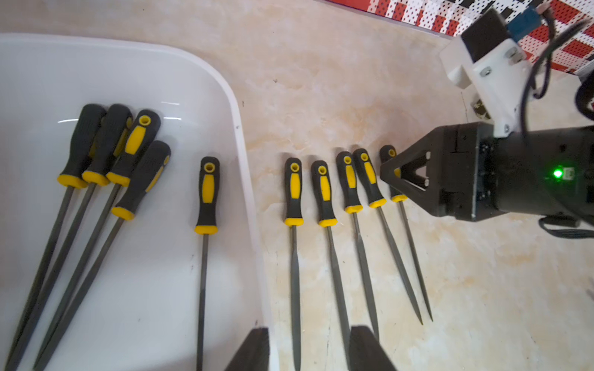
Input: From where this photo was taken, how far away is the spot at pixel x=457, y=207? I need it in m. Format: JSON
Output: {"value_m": 0.183}
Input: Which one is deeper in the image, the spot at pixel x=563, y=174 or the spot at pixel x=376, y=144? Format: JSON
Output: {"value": "spot at pixel x=376, y=144"}
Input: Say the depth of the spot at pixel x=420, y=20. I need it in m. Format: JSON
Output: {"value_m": 0.427}
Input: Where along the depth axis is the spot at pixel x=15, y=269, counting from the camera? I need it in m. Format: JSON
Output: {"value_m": 0.173}
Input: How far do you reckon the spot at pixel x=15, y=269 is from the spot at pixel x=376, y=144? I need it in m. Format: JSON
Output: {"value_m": 0.322}
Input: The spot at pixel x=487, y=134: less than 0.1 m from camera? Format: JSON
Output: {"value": false}
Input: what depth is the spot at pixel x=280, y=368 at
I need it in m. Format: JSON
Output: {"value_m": 0.192}
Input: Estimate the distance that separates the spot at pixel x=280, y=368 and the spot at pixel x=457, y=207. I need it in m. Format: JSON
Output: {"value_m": 0.179}
